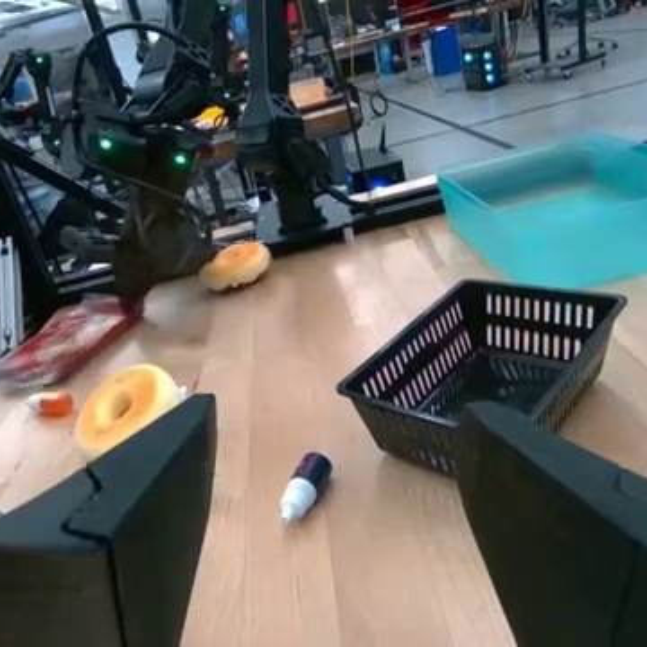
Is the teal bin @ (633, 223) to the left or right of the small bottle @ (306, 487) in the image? right
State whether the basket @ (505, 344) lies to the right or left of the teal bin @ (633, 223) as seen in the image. left
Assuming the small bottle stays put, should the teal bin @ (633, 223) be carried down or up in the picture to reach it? down
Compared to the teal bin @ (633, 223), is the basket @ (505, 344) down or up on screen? down
